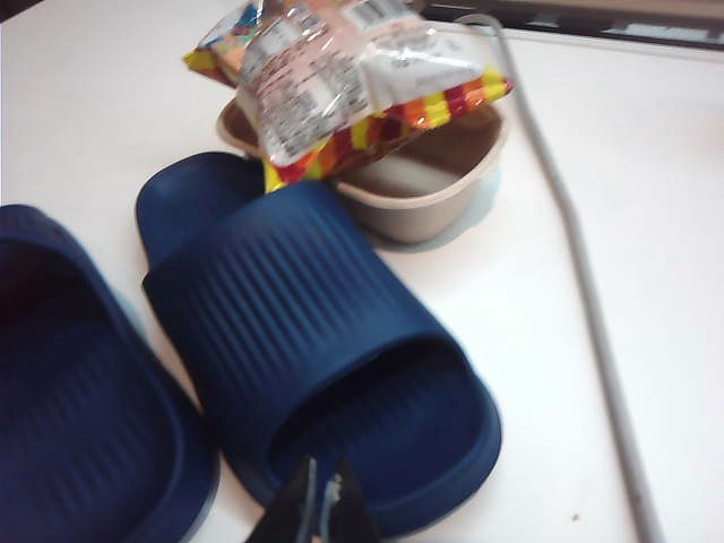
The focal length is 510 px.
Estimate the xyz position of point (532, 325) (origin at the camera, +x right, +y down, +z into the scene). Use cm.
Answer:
(8.3, 2.8, 26.2)

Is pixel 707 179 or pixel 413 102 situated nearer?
pixel 413 102

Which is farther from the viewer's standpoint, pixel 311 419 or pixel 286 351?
pixel 311 419

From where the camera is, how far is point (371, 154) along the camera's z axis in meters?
0.286

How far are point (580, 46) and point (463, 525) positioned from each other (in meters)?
0.390

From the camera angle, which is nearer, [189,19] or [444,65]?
[444,65]

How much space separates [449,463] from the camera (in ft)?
0.638

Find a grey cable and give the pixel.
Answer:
[583,273]

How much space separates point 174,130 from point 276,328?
0.291m

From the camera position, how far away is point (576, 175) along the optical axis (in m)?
0.328

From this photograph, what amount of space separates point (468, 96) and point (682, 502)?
0.676 feet

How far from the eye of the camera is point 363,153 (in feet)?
0.911

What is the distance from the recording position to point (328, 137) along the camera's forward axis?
252mm

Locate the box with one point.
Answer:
[436, 182]

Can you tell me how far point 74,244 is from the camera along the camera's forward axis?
0.324 m

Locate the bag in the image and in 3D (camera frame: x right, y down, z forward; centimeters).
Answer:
(329, 68), at (-1.9, -9.9, 25.3)

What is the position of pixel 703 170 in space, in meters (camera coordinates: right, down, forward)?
(0.204, -0.061, 0.315)

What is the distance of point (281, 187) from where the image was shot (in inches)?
9.55

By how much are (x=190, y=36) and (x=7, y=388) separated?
42.7 centimetres

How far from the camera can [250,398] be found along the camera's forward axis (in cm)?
20.3
